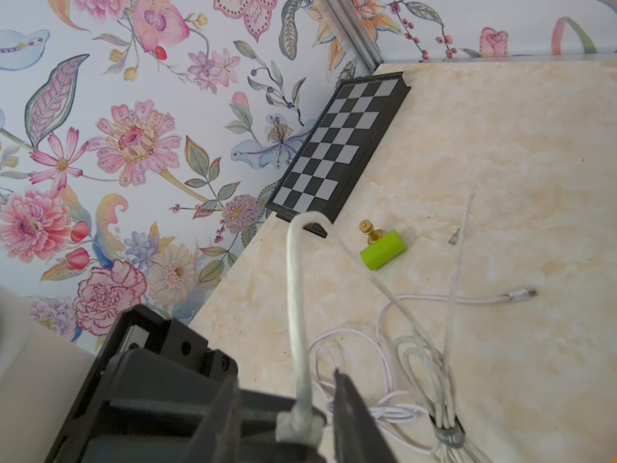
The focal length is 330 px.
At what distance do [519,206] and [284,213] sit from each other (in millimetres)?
364

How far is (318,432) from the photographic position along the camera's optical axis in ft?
0.36

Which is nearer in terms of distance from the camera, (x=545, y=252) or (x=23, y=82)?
(x=545, y=252)

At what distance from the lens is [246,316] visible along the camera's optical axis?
59.5 centimetres

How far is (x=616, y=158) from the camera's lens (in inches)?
14.21

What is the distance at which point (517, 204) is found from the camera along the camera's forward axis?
15.74 inches

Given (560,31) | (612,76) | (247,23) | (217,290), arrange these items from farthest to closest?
(217,290), (247,23), (560,31), (612,76)

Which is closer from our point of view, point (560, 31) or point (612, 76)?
point (612, 76)

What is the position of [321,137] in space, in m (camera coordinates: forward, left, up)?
(0.654, -0.022, 0.179)

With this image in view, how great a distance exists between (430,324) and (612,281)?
0.544 ft

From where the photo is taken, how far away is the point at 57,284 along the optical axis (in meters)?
0.58

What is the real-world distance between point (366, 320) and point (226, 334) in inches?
11.47

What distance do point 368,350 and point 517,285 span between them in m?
0.18

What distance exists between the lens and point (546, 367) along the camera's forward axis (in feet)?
1.04

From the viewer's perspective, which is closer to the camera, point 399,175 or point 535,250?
point 535,250

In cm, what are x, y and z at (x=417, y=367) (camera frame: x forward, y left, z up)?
(38.3, -12.0, -14.1)

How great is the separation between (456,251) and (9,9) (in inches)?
26.87

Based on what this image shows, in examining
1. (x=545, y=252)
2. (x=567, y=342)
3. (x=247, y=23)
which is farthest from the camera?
(x=247, y=23)

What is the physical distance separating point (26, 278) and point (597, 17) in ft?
3.04

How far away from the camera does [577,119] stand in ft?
1.32

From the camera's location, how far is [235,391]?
0.09m

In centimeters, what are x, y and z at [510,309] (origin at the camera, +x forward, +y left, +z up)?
(35.5, -20.6, -7.4)

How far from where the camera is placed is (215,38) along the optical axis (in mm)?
577
